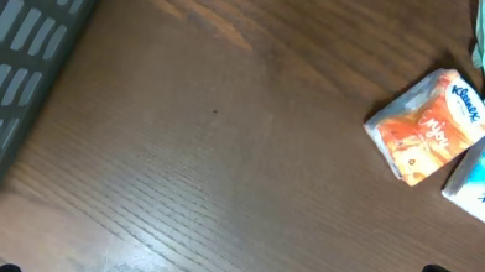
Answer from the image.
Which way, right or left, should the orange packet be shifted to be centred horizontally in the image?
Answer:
Left.
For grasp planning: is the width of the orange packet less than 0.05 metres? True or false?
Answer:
False.
